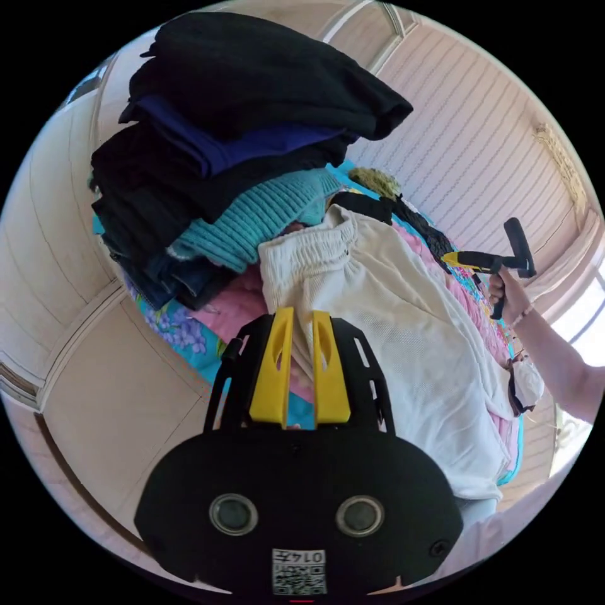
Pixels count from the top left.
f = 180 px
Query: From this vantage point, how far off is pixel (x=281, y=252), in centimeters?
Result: approximately 19.0 centimeters
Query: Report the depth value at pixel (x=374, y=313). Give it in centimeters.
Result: approximately 28.2 centimeters
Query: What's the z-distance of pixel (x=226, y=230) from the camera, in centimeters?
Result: approximately 15.2 centimeters
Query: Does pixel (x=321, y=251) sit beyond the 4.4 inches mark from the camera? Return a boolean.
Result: true
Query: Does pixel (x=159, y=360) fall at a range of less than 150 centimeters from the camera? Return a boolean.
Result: true
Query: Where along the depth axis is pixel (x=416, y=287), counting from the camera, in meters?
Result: approximately 0.334 meters
